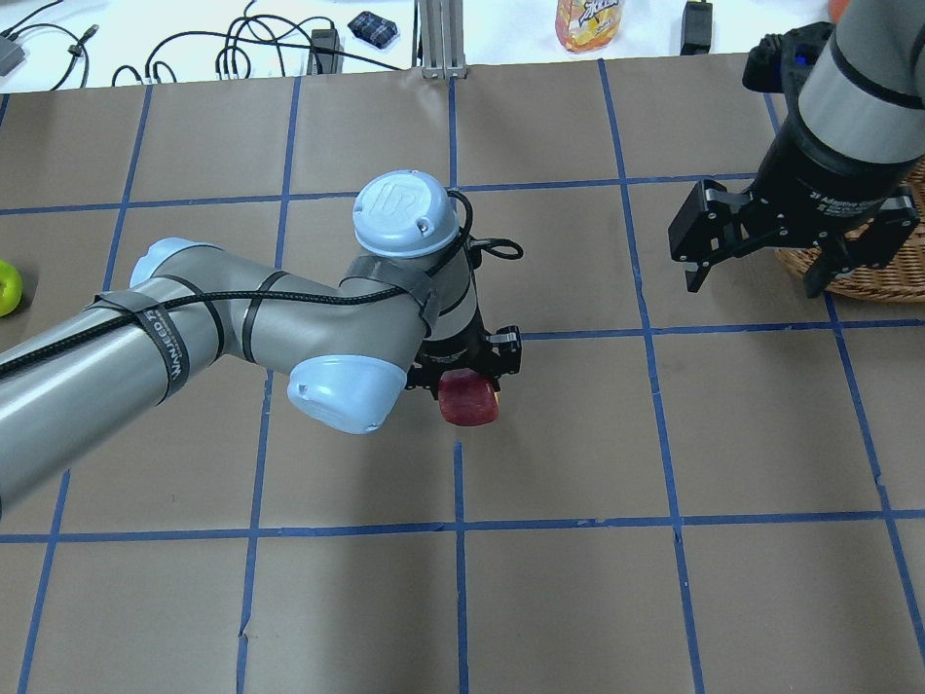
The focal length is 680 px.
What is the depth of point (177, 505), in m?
0.810
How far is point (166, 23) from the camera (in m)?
1.275
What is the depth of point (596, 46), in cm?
116.8
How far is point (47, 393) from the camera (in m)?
0.364
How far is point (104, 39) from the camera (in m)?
1.261
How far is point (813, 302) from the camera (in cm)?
87.4
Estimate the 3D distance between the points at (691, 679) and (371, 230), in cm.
57.2
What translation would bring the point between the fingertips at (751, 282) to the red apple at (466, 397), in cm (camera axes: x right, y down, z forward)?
-21.7, 10.6, 21.4
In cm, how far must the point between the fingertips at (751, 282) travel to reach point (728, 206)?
10.7
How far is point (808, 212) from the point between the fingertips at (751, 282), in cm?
13.4
